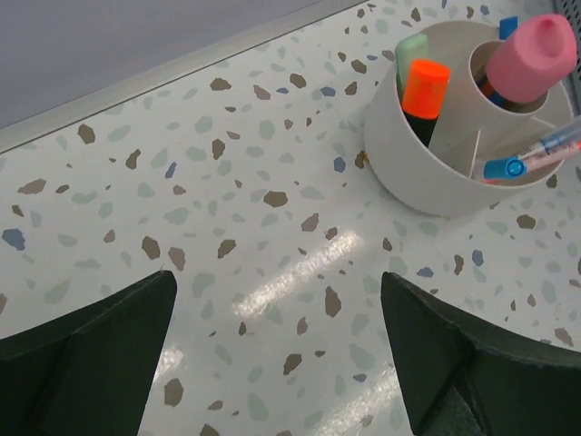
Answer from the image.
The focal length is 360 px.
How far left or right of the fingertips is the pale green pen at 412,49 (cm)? 9.3 centimetres to the right
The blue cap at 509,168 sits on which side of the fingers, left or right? right
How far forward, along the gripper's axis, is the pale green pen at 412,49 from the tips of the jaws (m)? 0.180 metres
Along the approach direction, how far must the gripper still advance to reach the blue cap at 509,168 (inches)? 4.1 inches
